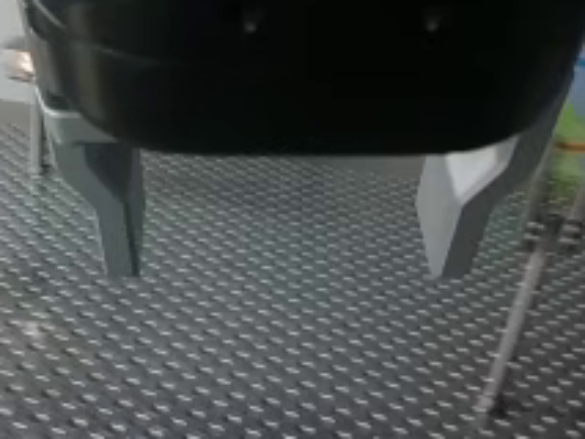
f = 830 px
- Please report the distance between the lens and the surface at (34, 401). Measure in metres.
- approximately 0.435 m
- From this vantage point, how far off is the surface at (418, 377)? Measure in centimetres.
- approximately 51.3 cm
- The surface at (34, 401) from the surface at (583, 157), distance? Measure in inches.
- approximately 25.8 in
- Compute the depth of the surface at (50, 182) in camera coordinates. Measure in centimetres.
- approximately 68.0 cm
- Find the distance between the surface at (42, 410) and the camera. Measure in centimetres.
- approximately 42.9 cm
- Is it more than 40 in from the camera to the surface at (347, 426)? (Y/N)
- N
